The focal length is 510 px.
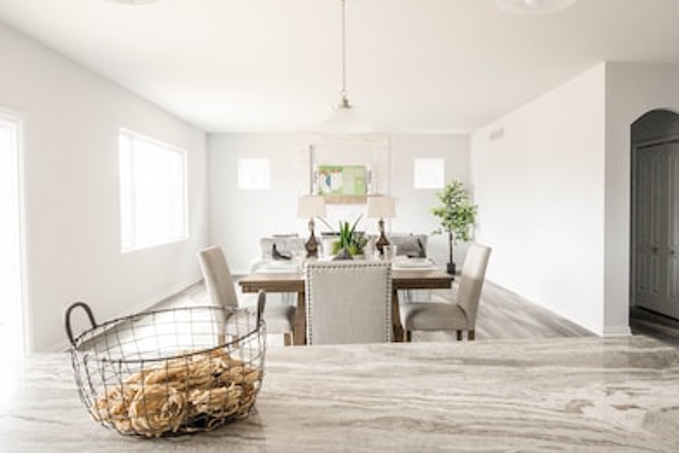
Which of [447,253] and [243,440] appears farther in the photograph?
[447,253]

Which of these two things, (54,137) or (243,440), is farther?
(54,137)

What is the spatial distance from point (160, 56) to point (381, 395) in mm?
4339

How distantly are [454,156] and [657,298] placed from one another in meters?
4.82

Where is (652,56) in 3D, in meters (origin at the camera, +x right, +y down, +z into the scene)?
(2.75, -1.50, 4.17)

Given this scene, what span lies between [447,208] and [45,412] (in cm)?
824

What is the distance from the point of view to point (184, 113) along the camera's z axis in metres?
7.50

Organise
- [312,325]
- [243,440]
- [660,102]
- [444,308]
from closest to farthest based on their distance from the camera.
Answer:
[243,440] → [312,325] → [444,308] → [660,102]

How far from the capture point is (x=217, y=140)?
945 cm

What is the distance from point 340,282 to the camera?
2.74 meters

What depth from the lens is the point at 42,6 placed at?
11.6ft

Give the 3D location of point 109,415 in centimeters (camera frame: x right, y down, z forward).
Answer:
(-38, 32, 92)

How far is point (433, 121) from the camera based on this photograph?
8.02m

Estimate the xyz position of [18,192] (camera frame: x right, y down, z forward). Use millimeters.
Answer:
(-2348, -254, 4081)

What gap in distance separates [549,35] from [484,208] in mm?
5025

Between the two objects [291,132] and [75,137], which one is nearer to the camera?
[75,137]

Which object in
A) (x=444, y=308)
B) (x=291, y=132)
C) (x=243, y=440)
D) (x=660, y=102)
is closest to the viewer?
(x=243, y=440)

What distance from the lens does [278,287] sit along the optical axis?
316 centimetres

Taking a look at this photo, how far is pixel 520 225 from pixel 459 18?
3.94 meters

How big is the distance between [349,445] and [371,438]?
4cm

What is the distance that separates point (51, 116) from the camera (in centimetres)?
449

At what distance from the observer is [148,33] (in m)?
4.04

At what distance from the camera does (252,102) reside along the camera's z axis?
6662 mm
